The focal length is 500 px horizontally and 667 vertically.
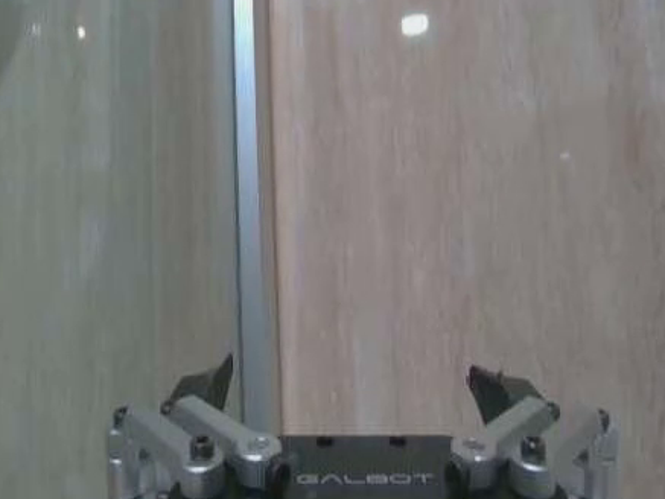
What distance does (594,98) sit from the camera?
0.468 metres

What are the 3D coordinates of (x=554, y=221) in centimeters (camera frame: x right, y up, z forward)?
(20.9, 2.1, 46.2)

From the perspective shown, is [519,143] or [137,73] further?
[137,73]

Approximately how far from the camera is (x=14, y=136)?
23.41 inches

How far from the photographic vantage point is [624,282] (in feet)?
1.460

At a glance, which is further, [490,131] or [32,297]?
[32,297]

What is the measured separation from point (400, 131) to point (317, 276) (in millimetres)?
139

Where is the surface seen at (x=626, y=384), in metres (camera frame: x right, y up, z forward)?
(0.259, -0.089, 0.435)

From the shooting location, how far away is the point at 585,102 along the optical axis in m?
0.469

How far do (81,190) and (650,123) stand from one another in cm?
60.7

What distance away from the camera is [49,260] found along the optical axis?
1.893ft

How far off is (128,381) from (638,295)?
1.697ft

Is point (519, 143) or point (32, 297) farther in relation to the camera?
point (32, 297)

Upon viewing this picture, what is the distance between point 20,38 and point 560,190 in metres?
0.639

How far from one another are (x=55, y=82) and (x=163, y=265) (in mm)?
228

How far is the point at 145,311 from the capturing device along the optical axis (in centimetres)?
54.5

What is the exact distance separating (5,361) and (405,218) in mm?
484

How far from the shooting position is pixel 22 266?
58.4 cm

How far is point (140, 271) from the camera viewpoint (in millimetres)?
549

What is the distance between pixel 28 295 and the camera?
580 mm

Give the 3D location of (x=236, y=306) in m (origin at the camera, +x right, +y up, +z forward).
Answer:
(-0.093, -0.040, 0.475)
